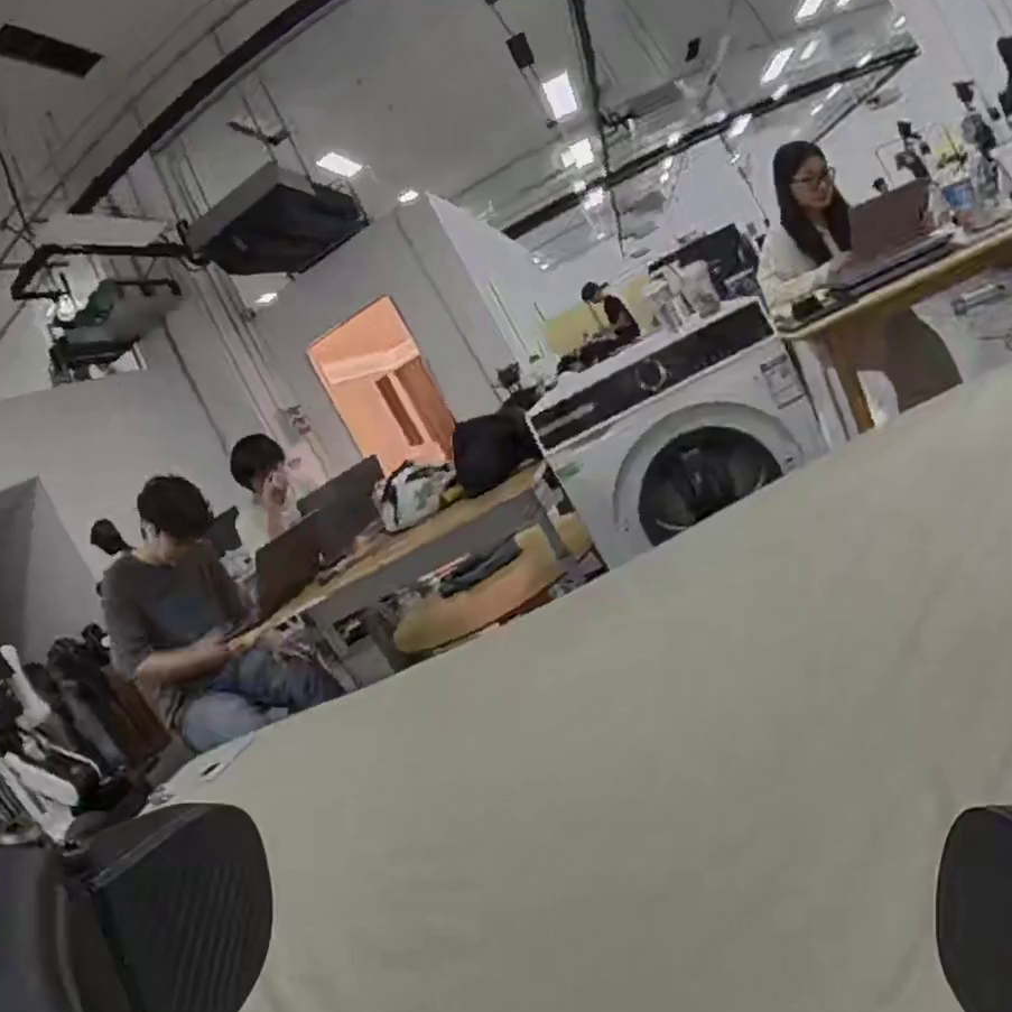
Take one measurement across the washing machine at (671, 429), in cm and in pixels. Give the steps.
Real span ≈ 58.4 cm
Endpoints: (563, 487), (793, 364)
Apparent span = √((793 - 563)² + (487 - 364)²) = 261 px
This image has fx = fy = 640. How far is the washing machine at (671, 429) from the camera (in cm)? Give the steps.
Depth = focal length · real span / apparent span = 640 · 58.4 / 261 = 143.2 cm
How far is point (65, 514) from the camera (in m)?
3.836
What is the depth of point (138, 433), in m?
4.856
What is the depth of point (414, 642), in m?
1.788
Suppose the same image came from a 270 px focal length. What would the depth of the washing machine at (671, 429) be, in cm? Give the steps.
Depth = focal length · real span / apparent span = 270 · 58.4 / 261 = 60.4 cm
